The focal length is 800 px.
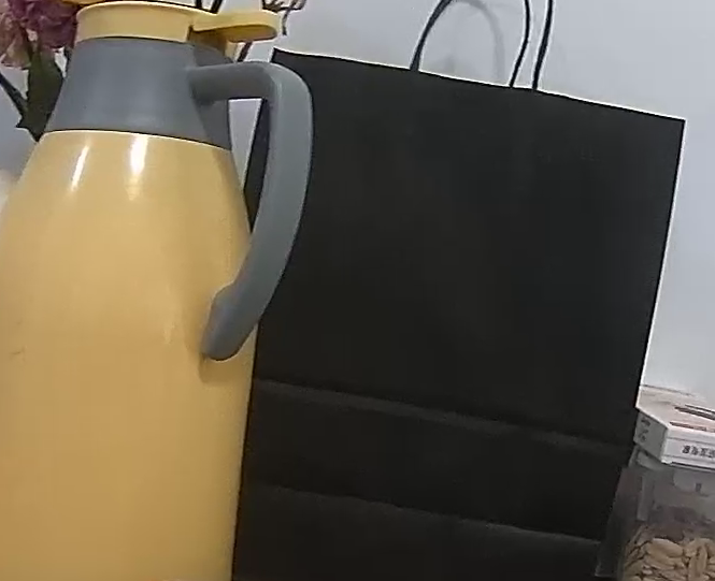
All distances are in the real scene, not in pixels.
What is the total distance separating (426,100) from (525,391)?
183 mm

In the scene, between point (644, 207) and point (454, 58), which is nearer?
point (644, 207)

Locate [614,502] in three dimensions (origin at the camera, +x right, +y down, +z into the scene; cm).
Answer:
(16.6, 13.1, 48.4)

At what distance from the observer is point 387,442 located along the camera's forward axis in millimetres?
468

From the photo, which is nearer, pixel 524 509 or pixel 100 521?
pixel 100 521

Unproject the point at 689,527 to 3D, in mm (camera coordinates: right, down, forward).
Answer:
(206, 139, 449)

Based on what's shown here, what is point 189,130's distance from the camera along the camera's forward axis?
1.140 feet

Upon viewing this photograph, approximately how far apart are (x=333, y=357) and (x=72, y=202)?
19.7 cm

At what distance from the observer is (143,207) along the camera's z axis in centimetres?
33.1

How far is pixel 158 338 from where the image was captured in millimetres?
328

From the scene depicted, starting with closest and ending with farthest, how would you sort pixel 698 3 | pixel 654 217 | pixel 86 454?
1. pixel 86 454
2. pixel 654 217
3. pixel 698 3

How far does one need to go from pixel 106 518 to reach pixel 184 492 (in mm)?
37

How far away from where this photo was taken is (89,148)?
1.099 ft

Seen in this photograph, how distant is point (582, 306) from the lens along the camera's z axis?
458 mm

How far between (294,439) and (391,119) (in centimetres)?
20.0

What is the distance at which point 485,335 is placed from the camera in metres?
0.466

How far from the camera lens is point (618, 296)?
1.492ft

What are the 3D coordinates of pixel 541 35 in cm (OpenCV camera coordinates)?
(13.1, -19.2, 56.4)

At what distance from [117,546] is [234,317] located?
0.368 feet

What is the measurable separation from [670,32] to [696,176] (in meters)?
0.113

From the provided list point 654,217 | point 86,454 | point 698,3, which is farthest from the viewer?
point 698,3

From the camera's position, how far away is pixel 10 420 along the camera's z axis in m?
0.326

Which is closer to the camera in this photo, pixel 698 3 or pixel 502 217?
pixel 502 217
